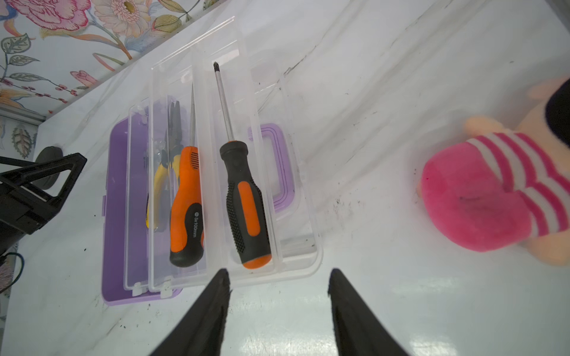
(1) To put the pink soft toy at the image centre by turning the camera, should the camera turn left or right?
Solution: right
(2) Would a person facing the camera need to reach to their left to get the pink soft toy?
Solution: yes
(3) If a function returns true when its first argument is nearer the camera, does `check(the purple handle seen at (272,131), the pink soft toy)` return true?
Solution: no
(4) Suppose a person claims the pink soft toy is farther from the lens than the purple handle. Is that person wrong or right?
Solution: wrong
